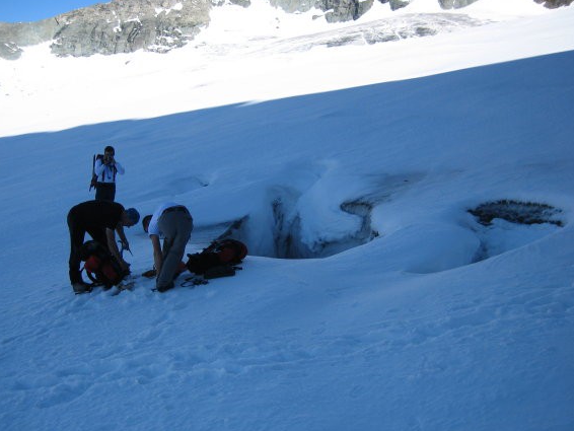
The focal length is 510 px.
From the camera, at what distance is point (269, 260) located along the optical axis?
5420 mm

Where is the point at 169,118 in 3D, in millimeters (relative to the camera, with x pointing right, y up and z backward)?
(-3815, 3167, -16657)

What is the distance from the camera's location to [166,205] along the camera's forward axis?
4722mm

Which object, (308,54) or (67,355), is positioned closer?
(67,355)

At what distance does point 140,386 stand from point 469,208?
420cm

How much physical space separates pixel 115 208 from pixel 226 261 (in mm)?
1170

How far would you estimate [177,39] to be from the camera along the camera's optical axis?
79.5 meters

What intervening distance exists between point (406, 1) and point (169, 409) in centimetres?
8332

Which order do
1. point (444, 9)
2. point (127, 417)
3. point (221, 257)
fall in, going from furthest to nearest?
1. point (444, 9)
2. point (221, 257)
3. point (127, 417)

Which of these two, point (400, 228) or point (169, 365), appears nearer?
point (169, 365)

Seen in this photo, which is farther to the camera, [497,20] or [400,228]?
[497,20]

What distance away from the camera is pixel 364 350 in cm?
315

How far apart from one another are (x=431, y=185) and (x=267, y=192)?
8.38ft

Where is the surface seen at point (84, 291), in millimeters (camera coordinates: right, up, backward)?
(-1937, -729, -4873)

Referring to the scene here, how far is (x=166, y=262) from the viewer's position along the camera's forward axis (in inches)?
184

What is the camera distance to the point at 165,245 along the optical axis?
4.73 metres

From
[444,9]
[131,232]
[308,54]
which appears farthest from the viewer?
[444,9]

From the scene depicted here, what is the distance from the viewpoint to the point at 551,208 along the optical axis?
5.37m

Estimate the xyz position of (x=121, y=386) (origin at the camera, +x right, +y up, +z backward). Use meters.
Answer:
(-1.03, -1.06, -3.14)

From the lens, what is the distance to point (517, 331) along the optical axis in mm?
3008

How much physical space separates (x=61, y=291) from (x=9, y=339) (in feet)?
3.25

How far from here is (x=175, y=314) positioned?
417cm

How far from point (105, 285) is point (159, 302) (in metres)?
0.78
